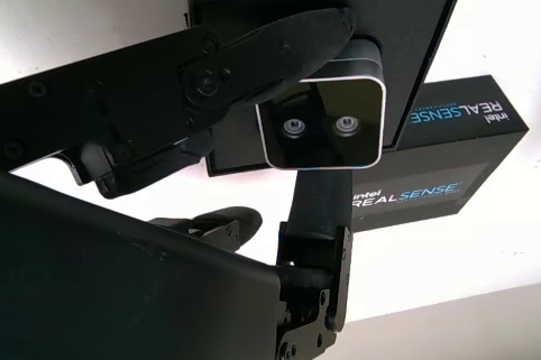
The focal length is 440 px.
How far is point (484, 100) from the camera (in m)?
0.227
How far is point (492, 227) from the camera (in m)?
0.452
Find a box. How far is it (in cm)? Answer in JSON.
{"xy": [465, 127], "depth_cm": 21.7}
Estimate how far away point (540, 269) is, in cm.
65.0
